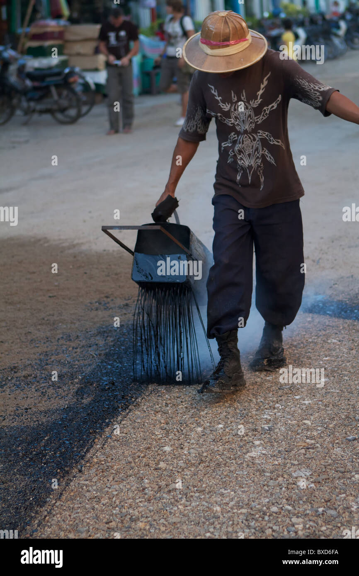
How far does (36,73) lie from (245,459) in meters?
11.5

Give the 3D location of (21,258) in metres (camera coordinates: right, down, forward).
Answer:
(-1.44, -0.27, 5.85)

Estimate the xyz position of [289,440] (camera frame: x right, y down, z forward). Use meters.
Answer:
(0.50, 0.69, 2.91)

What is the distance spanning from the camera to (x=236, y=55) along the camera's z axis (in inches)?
121

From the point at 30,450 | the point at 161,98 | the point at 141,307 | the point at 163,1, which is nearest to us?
the point at 30,450

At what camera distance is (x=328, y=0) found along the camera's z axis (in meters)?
33.9

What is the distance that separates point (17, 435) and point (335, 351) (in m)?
1.87

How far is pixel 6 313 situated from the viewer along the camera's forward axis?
471 cm

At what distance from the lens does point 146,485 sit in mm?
2660

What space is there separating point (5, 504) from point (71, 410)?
2.51 feet

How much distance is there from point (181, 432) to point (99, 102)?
1365cm

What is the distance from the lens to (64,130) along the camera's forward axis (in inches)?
476

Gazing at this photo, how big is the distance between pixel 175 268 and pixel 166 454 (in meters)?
0.93

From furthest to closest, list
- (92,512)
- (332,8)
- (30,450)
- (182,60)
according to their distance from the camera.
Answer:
1. (332,8)
2. (182,60)
3. (30,450)
4. (92,512)

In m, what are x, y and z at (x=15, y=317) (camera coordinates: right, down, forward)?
(-1.18, 0.21, 4.64)

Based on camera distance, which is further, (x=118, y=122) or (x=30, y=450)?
(x=118, y=122)

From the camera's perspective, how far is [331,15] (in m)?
28.2

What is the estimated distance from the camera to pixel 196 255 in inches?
134

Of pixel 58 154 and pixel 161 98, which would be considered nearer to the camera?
pixel 58 154

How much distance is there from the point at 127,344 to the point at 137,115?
9849 mm

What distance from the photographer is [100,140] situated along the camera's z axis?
1098 centimetres

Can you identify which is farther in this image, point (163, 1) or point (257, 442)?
point (163, 1)

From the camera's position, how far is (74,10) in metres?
18.6
